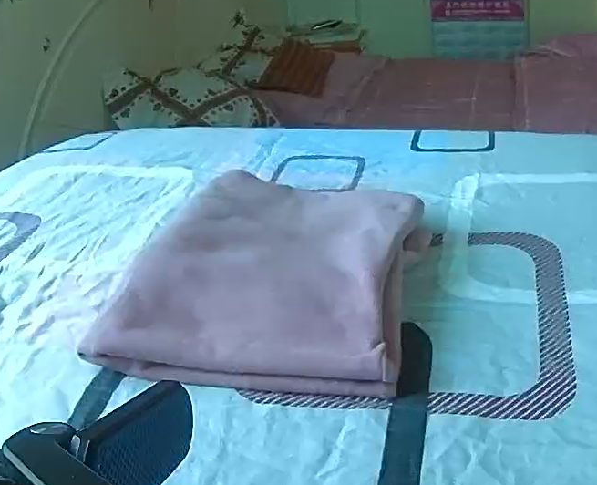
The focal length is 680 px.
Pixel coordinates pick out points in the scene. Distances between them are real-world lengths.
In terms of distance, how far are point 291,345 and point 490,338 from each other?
15.9cm

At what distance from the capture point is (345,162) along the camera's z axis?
833mm

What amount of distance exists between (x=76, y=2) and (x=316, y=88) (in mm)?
831

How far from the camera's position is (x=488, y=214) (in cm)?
68.2

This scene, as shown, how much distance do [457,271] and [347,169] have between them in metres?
0.26

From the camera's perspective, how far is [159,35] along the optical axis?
1733 millimetres

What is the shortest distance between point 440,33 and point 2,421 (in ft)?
8.41

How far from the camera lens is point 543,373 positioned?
18.00 inches

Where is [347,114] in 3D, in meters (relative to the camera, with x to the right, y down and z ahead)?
(0.130, -0.348, 1.830)

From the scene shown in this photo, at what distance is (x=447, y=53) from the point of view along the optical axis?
8.940 ft

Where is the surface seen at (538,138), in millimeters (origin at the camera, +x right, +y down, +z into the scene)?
(308, -136, 835)

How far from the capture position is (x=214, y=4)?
2.03 m

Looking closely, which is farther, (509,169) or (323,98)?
(323,98)

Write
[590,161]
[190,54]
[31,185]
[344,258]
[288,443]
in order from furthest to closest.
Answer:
[190,54] → [31,185] → [590,161] → [344,258] → [288,443]

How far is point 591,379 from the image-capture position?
44.6cm

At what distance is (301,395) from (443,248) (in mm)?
254

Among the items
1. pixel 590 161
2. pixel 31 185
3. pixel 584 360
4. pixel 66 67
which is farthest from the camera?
pixel 66 67

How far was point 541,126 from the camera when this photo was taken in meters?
1.47

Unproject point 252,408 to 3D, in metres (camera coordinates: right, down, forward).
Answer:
(-0.032, 0.108, 0.438)

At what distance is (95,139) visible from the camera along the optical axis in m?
1.02

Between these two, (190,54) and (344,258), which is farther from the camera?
(190,54)

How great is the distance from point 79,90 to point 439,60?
125.5cm

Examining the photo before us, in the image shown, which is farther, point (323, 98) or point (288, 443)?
point (323, 98)
